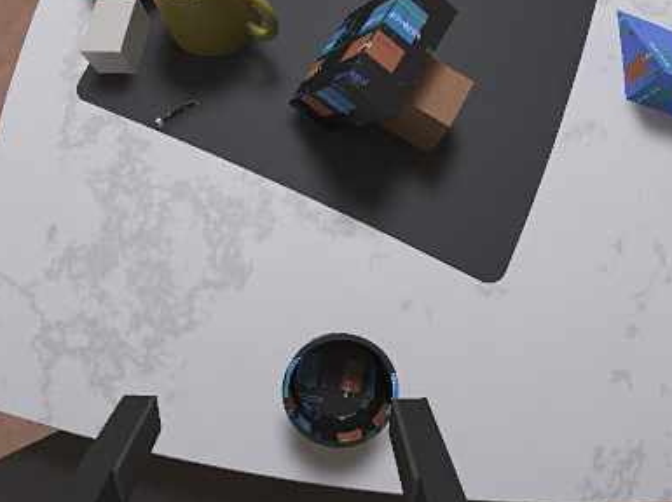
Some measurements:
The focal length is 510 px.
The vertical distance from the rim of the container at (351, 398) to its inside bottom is 0.068 m.
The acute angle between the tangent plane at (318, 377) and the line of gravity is 90°.
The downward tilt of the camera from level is 83°.
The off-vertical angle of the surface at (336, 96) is 0°.
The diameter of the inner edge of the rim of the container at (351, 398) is 0.073 m.
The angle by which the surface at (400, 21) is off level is 26°.
